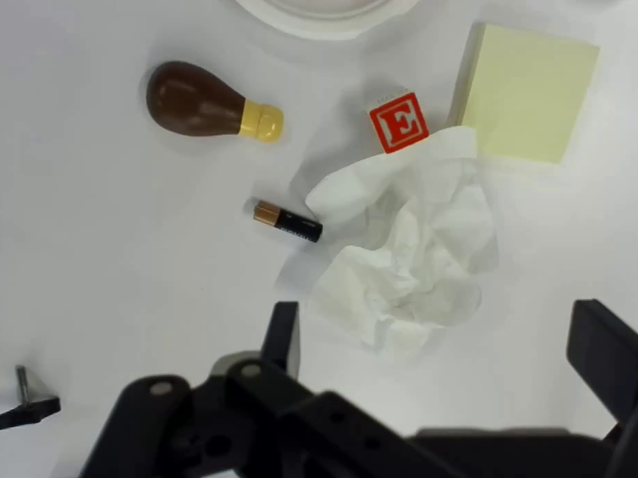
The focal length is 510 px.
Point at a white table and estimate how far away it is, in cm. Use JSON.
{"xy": [140, 289], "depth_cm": 37.1}
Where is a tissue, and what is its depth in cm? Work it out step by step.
Location: (410, 242)
Endpoints: (328, 266), (495, 228)
Size in the image = √((495 - 328)² + (266 - 228)²) = 171 px
Actual size ≈ 12.4 cm
Depth = focal length × actual size / size in the image = 510 × 12.4 / 171 = 37.0 cm
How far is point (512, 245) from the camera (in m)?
0.380
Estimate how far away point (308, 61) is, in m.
0.315
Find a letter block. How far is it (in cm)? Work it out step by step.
Location: (399, 123)
Endpoints: (376, 132), (422, 113)
Size in the image = √((422 - 376)² + (132 - 113)²) = 50 px
Actual size ≈ 3.0 cm
Depth = focal length × actual size / size in the image = 510 × 3.0 / 50 = 30.6 cm
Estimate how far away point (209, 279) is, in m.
0.372
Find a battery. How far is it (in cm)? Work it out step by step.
Location: (288, 222)
Endpoints: (252, 208), (321, 234)
Size in the image = √((321 - 252)² + (234 - 208)²) = 74 px
Actual size ≈ 5.0 cm
Depth = focal length × actual size / size in the image = 510 × 5.0 / 74 = 34.5 cm
